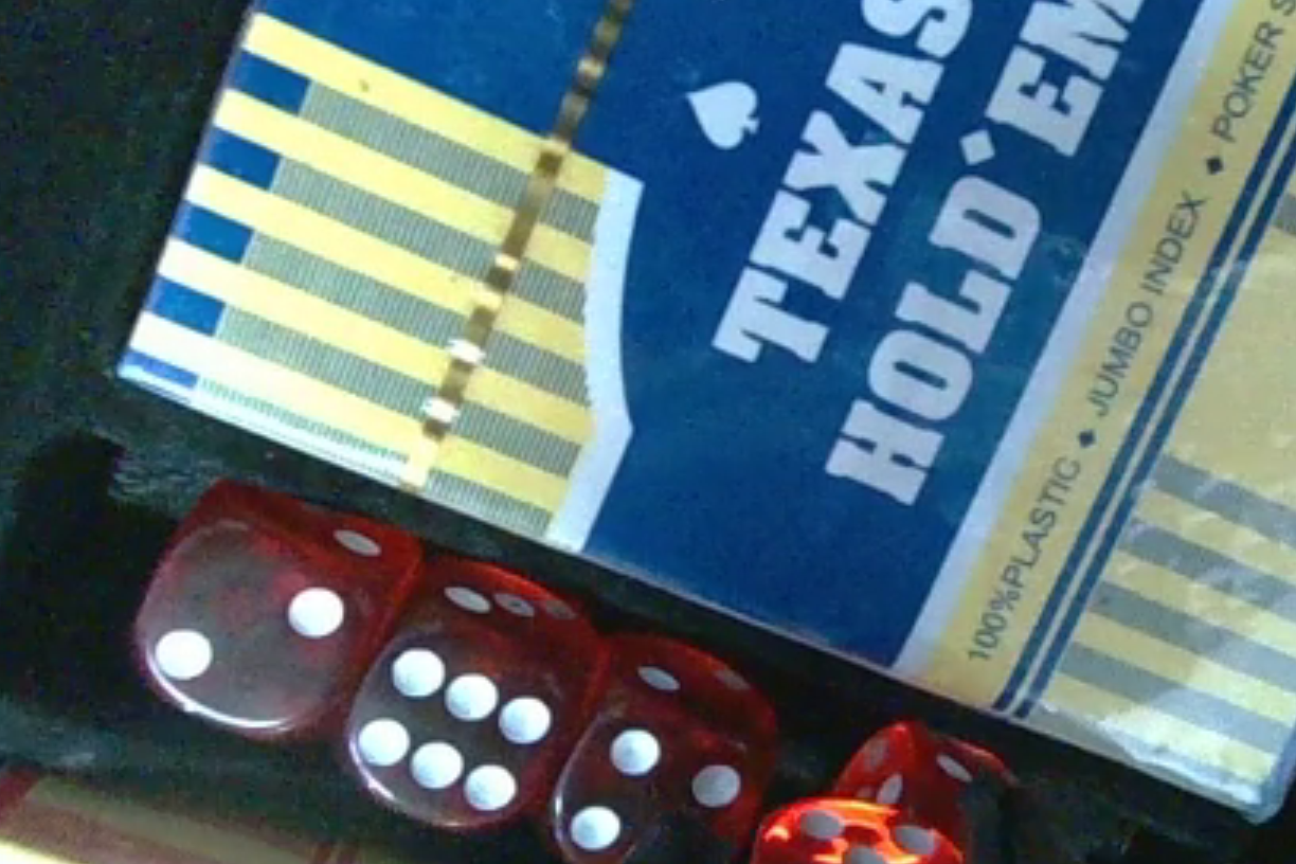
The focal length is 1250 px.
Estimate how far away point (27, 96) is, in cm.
9.3
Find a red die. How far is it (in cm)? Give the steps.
Pixel: (271, 598)
Edges: (212, 719), (317, 509)
Size in the image = sqrt((317 - 212)**2 + (719 - 509)**2) = 235 px
Physical size ~ 1.7 cm
Distance from the camera = focal length * physical size / size in the image = 1250 * 1.7 / 235 = 9.0 cm
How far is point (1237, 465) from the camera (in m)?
0.09
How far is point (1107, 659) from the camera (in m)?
0.09
